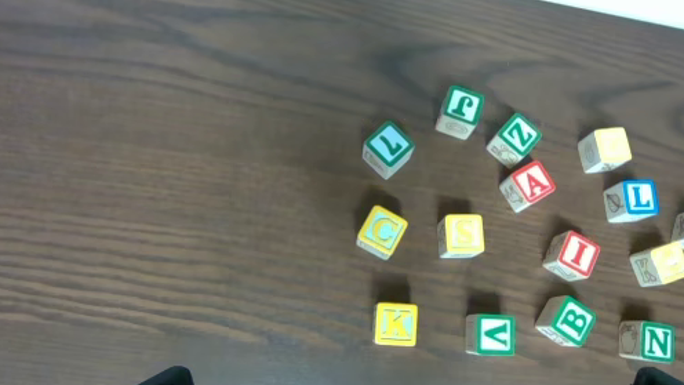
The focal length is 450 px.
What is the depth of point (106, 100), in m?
0.361
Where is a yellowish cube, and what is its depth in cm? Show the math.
Position in the image: (395, 315)
Endpoints: (374, 324), (417, 324)
Size in pixels = 417 - 374 = 43 px
True size ~ 3.1 cm
Distance = focal length * true size / size in pixels = 450 * 3.1 / 43 = 32.4 cm
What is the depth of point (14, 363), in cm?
31.3
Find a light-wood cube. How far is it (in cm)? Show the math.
Position in the image: (661, 267)
Endpoints: (654, 249), (666, 283)
Size in pixels = sqrt((666 - 654)**2 + (283 - 249)**2) = 36 px
True size ~ 2.9 cm
Distance = focal length * true size / size in pixels = 450 * 2.9 / 36 = 36.2 cm
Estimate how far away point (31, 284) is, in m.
0.325
